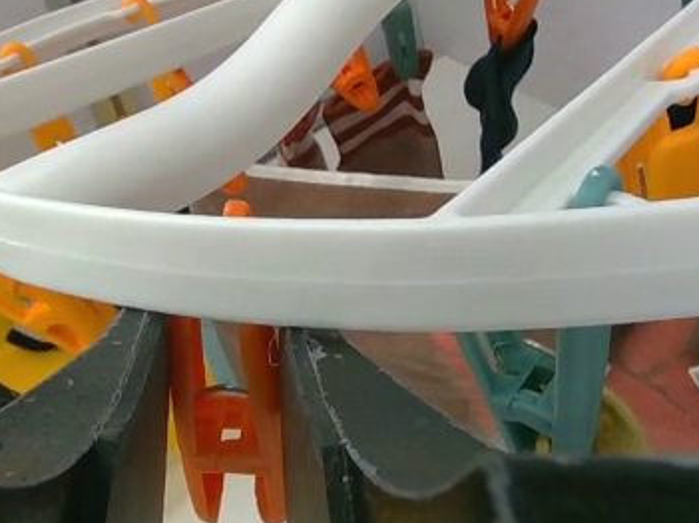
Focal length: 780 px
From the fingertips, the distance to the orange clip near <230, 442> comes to 27 millimetres.
